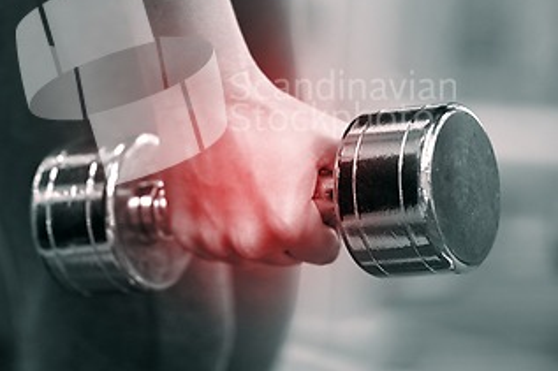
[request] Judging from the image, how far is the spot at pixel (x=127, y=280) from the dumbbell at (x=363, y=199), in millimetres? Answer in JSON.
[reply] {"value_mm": 164}
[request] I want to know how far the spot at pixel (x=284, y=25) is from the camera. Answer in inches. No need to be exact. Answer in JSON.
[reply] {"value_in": 47}
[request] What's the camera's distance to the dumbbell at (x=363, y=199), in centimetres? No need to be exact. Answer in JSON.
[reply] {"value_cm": 88}
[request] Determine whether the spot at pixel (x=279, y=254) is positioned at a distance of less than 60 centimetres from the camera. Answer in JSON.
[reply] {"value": false}
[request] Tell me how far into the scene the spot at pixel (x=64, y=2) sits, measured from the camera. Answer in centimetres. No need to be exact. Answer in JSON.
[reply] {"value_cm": 104}
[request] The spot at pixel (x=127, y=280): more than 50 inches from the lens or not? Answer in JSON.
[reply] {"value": false}
